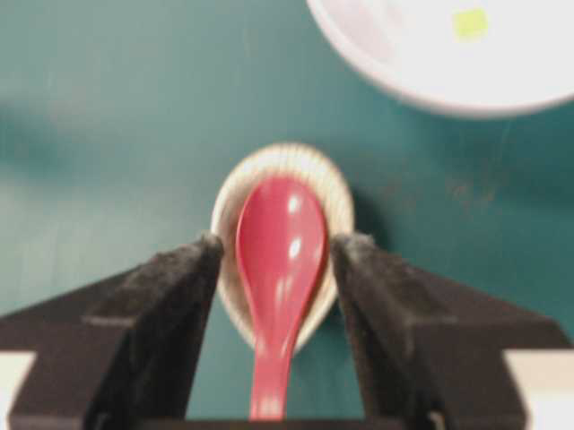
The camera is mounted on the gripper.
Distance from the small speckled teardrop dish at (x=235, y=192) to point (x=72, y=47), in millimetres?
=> 152 mm.
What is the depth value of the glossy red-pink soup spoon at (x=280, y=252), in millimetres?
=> 253 mm.
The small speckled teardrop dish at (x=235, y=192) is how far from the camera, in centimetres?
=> 26 cm.
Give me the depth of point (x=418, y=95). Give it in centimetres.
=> 22 cm.
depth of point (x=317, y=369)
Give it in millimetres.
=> 256 mm.
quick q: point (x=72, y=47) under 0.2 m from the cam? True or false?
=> False.
